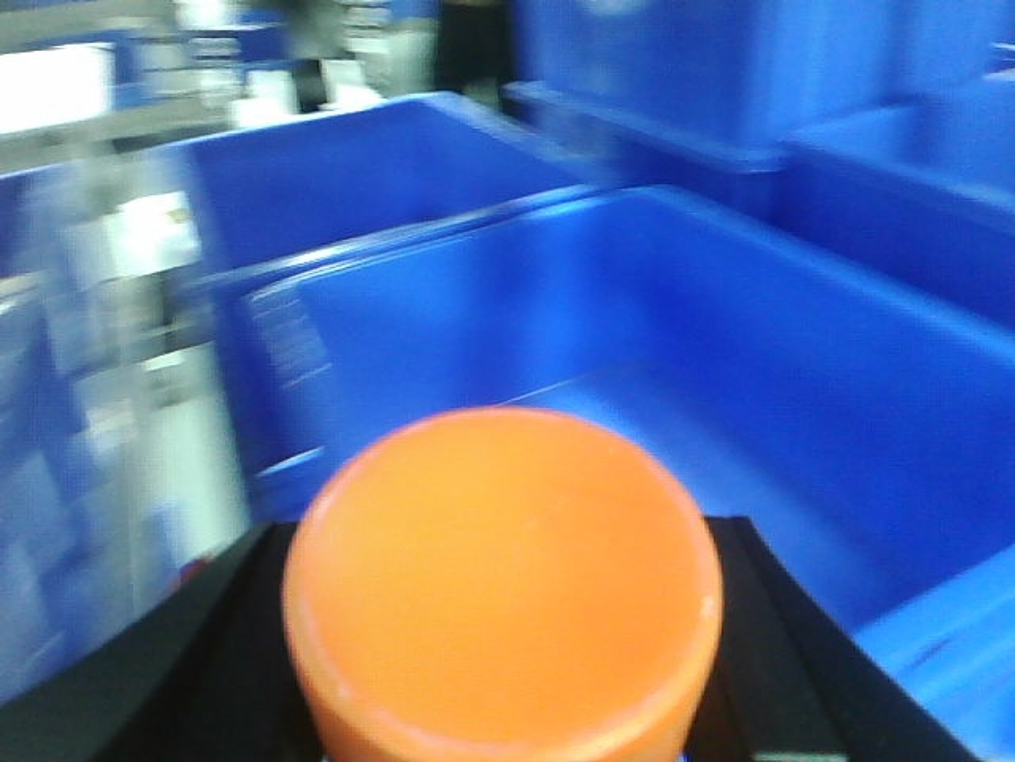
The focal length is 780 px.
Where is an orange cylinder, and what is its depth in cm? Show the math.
Location: (500, 558)
Edges: (283, 584), (722, 584)
Size in pixels = 722 - 283 = 439 px
True size ~ 4.7 cm
Depth = focal length * true size / size in pixels = 780 * 4.7 / 439 = 8.4 cm
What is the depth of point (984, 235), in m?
0.510
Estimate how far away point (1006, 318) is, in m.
0.478
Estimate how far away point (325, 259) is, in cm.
56.2
